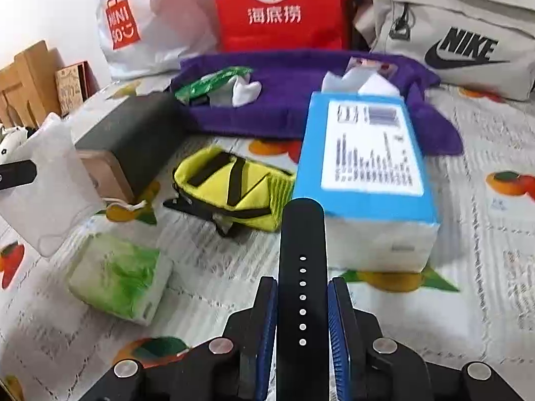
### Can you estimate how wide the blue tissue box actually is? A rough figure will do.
0.08 m

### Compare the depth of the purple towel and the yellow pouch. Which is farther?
the purple towel

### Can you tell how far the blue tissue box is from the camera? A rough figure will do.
0.20 m

